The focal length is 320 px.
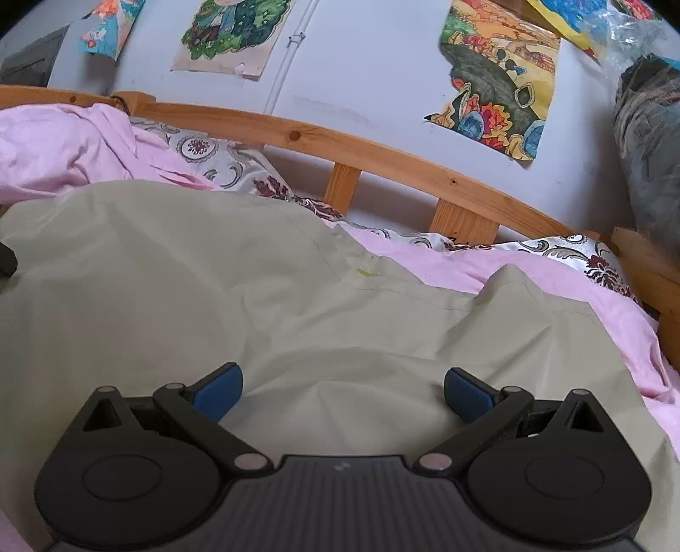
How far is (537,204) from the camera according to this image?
0.51 metres

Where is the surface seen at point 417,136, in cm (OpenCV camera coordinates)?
(13.3, -28.9, 51.1)

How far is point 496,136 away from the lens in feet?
1.60

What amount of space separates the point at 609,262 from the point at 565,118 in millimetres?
338

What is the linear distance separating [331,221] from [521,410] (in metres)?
0.42

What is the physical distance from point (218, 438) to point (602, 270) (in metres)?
0.46

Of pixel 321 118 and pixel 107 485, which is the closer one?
pixel 107 485

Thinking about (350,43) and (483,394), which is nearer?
(483,394)

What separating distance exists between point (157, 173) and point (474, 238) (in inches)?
19.39

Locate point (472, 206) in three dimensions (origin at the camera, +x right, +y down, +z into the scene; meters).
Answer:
(0.209, -0.147, 0.474)

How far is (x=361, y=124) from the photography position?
0.52m

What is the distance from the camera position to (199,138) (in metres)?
0.43

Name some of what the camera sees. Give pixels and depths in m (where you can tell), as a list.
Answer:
- large pale olive garment [255, 297]
- wooden bed rail [383, 156]: 0.472 m
- pink sheet [553, 276]: 0.317 m

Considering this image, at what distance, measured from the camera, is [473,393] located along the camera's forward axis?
10.0 centimetres

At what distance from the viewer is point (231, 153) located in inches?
17.83

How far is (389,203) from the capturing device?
51.4 cm

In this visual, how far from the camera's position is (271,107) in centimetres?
52.3

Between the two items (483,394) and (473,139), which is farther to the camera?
(473,139)
